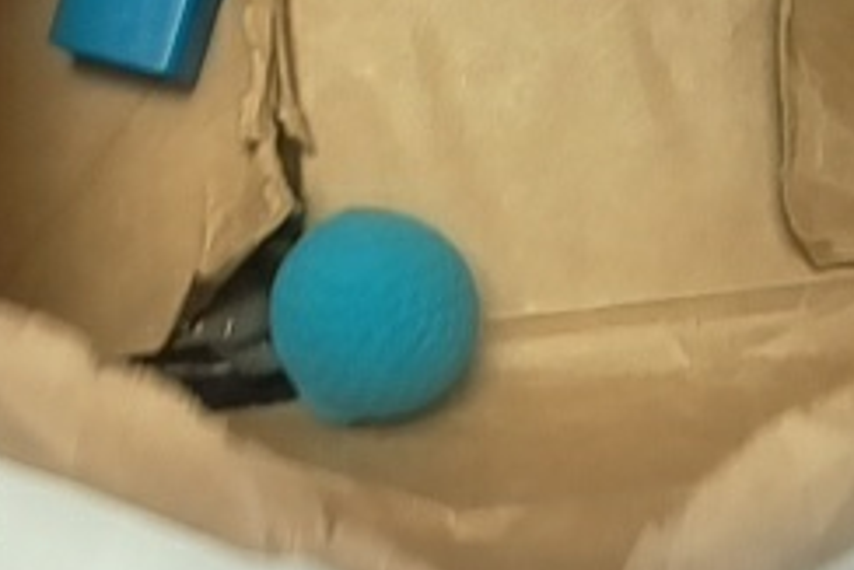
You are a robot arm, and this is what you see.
Query: will need to grip the blue ball, how wide is it
[a] 4.0 centimetres [b] 2.4 centimetres
Result: a
Query: Estimate the distance from the camera to the blue ball.
[a] 13.4 centimetres [b] 21.9 centimetres
Result: b
